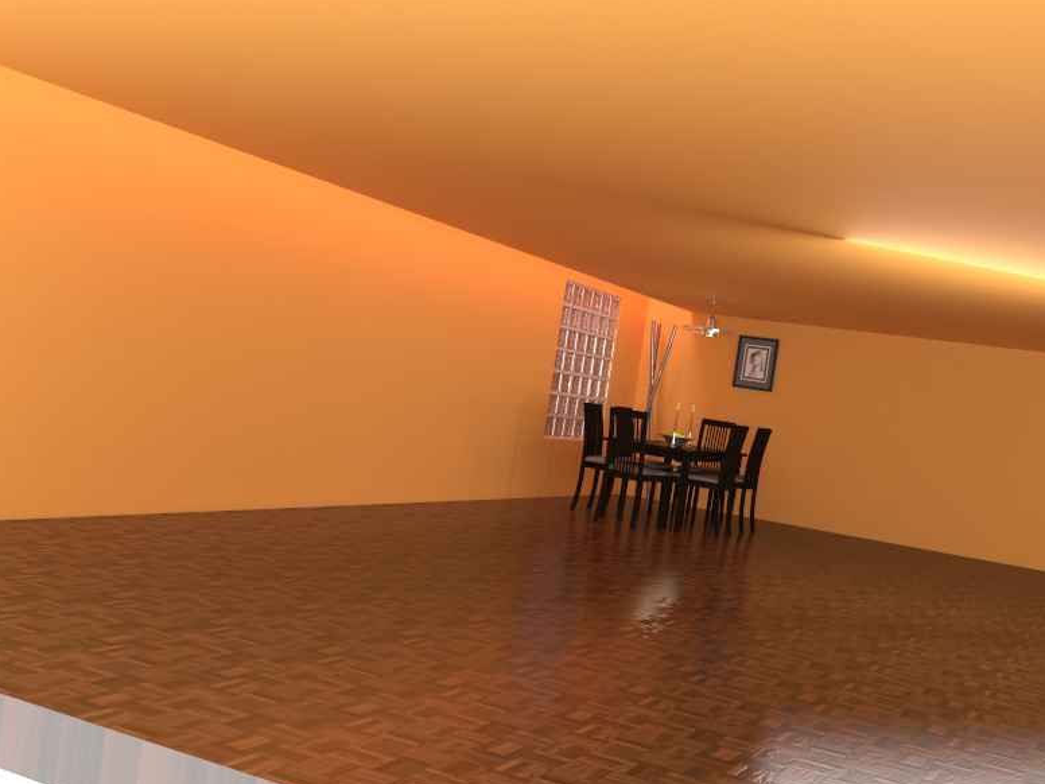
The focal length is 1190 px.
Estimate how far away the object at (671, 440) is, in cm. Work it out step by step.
Opposite edges: (649, 440), (696, 442)
Physical span ≈ 34.9 cm
Span in pixels = sqrt((696 - 649)^2 + (442 - 440)^2) = 47 px
Depth = focal length * physical span / span in pixels = 1190 * 34.9 / 47 = 883.6 cm
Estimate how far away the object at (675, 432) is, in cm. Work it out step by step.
Opposite edges: (676, 404), (673, 446)
Physical span ≈ 31.1 cm
Span in pixels = sqrt((676 - 673)^2 + (446 - 404)^2) = 42 px
Depth = focal length * physical span / span in pixels = 1190 * 31.1 / 42 = 881.2 cm
